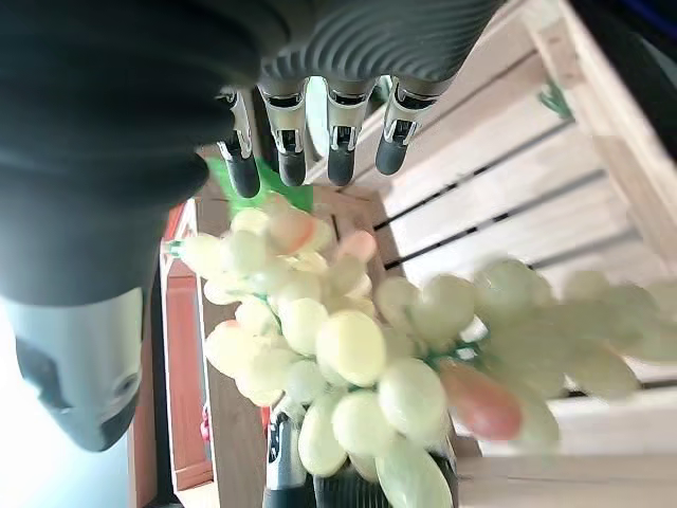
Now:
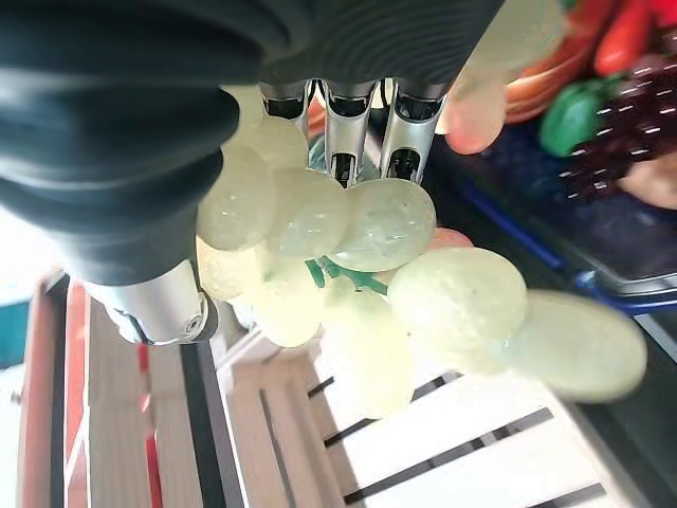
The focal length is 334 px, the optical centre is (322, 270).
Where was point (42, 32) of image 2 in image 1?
on the gripper
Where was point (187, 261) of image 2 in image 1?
on the gripper
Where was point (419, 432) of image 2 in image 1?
[483, 261]
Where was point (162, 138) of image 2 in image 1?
on the gripper
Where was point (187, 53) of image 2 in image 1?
on the gripper
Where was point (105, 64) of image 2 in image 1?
on the gripper
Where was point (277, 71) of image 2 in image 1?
on the gripper
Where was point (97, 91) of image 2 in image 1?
on the gripper
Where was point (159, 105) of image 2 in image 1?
on the gripper
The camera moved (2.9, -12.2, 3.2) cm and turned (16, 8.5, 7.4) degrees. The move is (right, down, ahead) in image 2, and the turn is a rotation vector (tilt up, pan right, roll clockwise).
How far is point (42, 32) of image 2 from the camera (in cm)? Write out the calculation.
Same point in image 1: it moves with the camera, so can't triangulate
Depth by eye ~ 3.6 cm
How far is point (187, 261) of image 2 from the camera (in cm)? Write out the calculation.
Same point in image 1: it moves with the camera, so can't triangulate
Depth by eye ~ 7.9 cm
